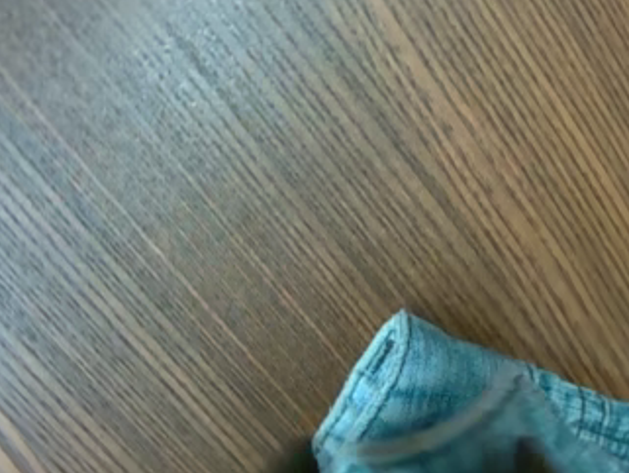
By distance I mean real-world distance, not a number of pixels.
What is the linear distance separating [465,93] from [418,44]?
0.058ft

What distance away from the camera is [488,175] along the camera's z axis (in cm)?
16.7

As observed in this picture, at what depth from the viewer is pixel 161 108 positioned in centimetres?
16.4

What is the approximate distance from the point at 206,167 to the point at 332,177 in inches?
1.22

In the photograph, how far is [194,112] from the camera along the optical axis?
0.539 ft

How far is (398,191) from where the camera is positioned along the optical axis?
166 mm

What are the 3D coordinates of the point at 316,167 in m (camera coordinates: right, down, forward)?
(0.001, -0.018, 0.166)

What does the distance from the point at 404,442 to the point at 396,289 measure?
39 millimetres

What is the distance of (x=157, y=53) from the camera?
0.537ft

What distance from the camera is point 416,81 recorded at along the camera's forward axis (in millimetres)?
166

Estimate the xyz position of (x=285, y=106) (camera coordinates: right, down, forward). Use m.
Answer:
(-0.007, -0.033, 0.165)

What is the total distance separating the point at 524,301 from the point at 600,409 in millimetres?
37

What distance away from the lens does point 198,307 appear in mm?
165

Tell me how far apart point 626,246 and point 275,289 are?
0.10 metres

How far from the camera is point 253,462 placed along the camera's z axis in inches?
6.56

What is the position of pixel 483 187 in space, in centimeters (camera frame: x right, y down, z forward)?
(4.6, -1.3, 16.7)

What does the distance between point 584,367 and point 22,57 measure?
6.45 inches

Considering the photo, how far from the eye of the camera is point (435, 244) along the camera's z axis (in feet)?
0.55
